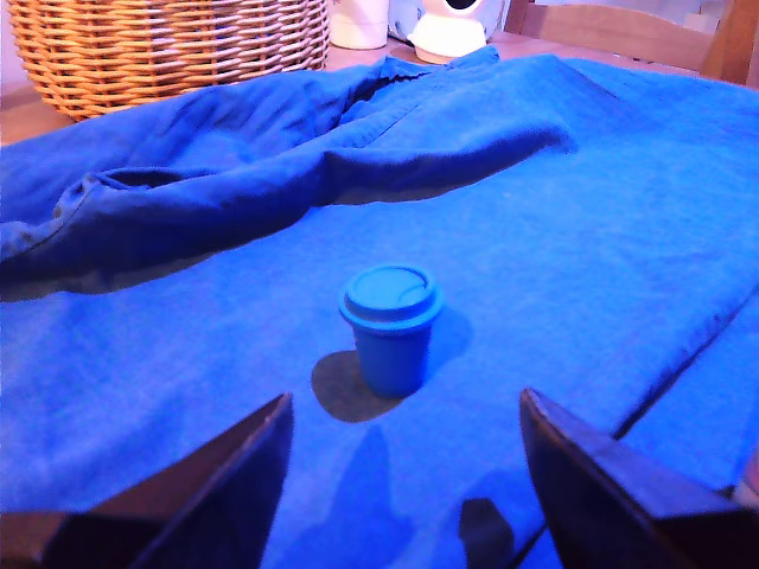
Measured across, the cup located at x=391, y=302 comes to 3 centimeters.
